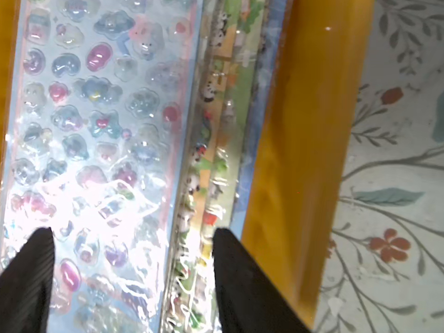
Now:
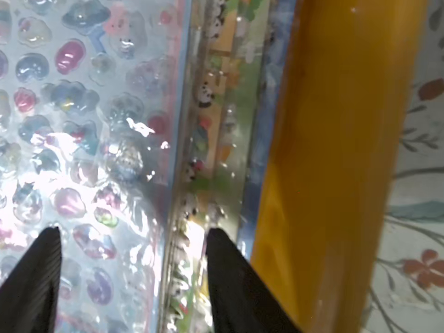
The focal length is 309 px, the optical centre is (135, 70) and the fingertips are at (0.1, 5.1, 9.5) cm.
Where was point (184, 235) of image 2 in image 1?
[189, 208]
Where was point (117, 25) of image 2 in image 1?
[140, 32]
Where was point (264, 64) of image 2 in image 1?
[257, 69]
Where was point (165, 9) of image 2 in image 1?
[180, 22]
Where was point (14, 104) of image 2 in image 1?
[49, 95]
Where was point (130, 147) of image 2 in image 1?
[147, 132]
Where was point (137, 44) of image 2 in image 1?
[155, 48]
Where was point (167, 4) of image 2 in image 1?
[182, 17]
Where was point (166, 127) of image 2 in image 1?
[177, 116]
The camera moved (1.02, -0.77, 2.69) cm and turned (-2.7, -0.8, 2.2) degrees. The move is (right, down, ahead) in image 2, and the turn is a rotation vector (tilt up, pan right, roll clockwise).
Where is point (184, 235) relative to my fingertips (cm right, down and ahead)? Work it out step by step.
In image 1: (189, 208)
Lens distortion: small
Without the rotation = (189, 208) rotated by (2.7, 0.8, -2.2) degrees = (197, 189)
Shift in y = 189 - 235 = -46 px
Pixels from centre = 189 - 70 = 119 px
Depth = (focal length · move down - pixels from centre · move ahead) / shift = (309 · (-0.77) - 119 · 2.69) / (-46) = (-237.93 - 320.11) / (-46) = -558.04 / (-46) = 12.1 cm
Right of the camera ≈ 1.9 cm
Down from the camera ≈ 6.0 cm
Offset = (right, down, depth) - fingertips = (1.9, 6.0, 12.1) - (0.1, 5.1, 9.5) = (1.8, 0.9, 2.6) cm
Would the fingertips close on that exact spot? no
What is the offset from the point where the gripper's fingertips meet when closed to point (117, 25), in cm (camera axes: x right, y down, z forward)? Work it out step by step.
In image 1: (140, 32)
Lens distortion: small
Without the rotation = (140, 32) rotated by (2.7, 0.8, -2.2) degrees = (143, 17)
Shift in x = 143 - 117 = 26 px
Pixels from centre = 143 - 135 = 8 px
Depth = (focal length · move right - pixels from centre · move ahead) / shift = (309 · 1.02 - 8 · 2.69) / 26 = (315.18 - 21.52) / 26 = 293.66 / 26 = 11.3 cm
Right of the camera ≈ -0.7 cm
Down from the camera ≈ -1.5 cm
Offset = (right, down, depth) - fingertips = (-0.7, -1.5, 11.3) - (0.1, 5.1, 9.5) = (-0.8, -6.6, 1.8) cm
Would the fingertips close on that exact spot? no
